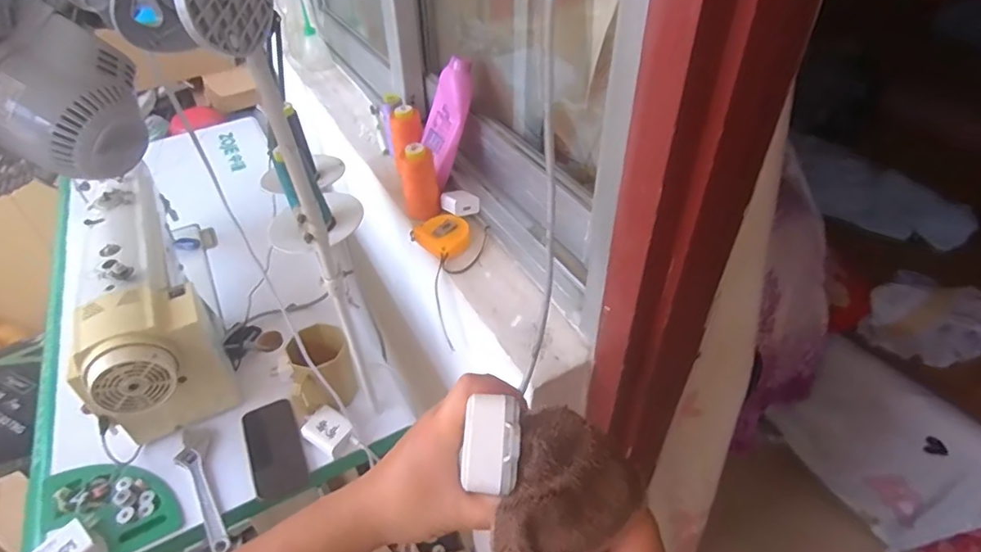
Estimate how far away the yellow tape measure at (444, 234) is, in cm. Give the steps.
Endpoints: (410, 234), (470, 234)
True span: about 8.4 cm
Apparent span = 470 - 410 = 60 px
Focal length: about 540 px
Depth = focal length * true span / apparent span = 540 * 8.4 / 60 = 75.6 cm
